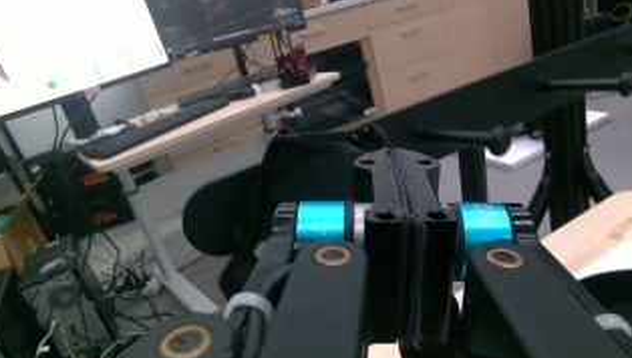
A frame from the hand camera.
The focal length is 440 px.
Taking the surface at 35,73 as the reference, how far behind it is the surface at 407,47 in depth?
1.37 metres.
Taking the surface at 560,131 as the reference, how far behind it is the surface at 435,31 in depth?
1.61 metres.
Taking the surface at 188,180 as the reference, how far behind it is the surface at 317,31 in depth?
0.74 metres.
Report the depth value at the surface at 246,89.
1.49 metres.
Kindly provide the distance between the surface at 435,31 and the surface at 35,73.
2.21 metres.
